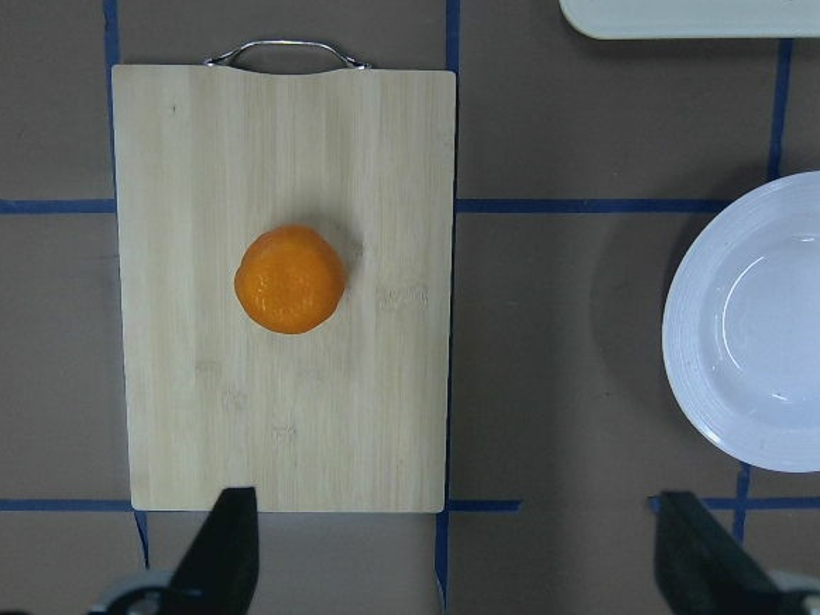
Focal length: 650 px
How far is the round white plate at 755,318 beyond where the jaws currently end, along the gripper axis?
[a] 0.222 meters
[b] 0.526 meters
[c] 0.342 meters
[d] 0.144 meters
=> [c] 0.342 meters
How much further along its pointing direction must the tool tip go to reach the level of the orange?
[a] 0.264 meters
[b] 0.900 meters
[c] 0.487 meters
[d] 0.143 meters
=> [a] 0.264 meters
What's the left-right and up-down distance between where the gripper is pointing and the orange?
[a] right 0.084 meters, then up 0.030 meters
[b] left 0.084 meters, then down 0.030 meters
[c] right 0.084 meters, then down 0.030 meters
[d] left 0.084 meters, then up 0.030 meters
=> [d] left 0.084 meters, then up 0.030 meters
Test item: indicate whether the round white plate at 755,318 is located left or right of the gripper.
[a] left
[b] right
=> [b] right
